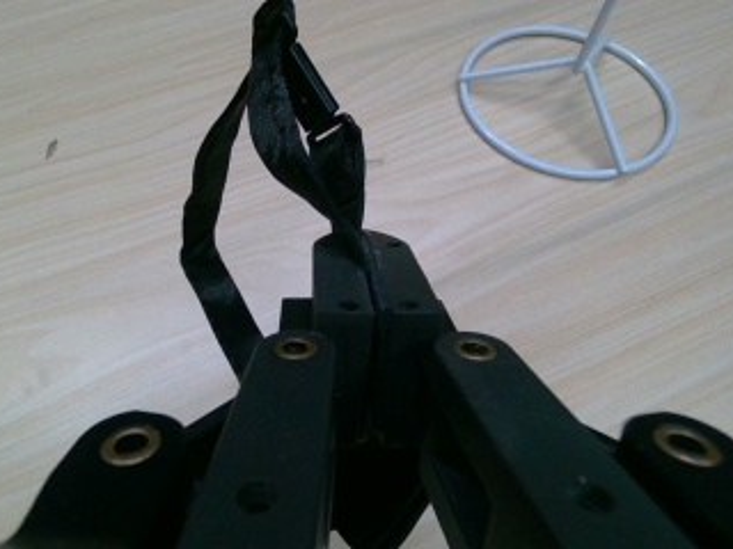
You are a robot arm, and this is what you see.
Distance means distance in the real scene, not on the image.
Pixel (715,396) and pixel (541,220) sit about 0.12m from each other.
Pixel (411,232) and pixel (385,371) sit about 0.20m from each other.
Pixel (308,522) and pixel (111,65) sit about 0.37m from each other.
